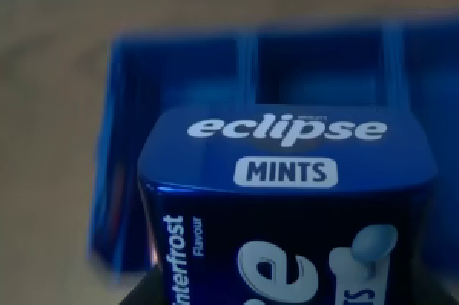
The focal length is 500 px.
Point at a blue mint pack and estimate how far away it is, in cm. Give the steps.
Location: (284, 186)
Edges: (154, 234), (415, 238)
Size in pixels = sqrt((415 - 154)^2 + (238 - 234)^2) = 261 px
True size: about 3.2 cm
Depth = focal length * true size / size in pixels = 500 * 3.2 / 261 = 6.1 cm
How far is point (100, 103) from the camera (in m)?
0.436
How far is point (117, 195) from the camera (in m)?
0.329
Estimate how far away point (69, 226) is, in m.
0.399
